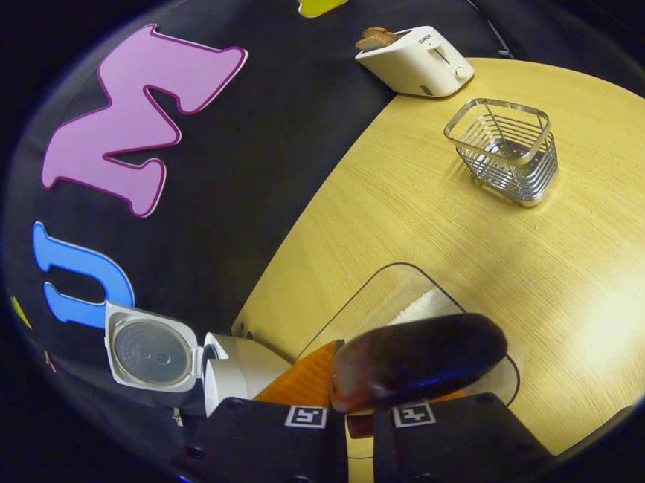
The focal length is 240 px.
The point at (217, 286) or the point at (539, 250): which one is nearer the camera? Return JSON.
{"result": "point at (539, 250)"}
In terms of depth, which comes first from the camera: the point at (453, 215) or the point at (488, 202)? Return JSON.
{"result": "point at (488, 202)"}
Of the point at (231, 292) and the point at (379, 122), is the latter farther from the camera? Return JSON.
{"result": false}
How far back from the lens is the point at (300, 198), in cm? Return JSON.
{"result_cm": 56.9}
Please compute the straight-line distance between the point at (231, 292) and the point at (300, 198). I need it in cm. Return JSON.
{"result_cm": 34.8}
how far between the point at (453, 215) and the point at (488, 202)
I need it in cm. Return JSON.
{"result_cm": 5.5}
